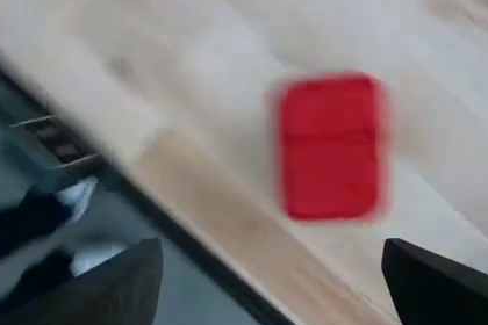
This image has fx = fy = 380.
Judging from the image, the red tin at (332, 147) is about 2.5in long.
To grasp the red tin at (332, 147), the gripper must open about 1.8in.
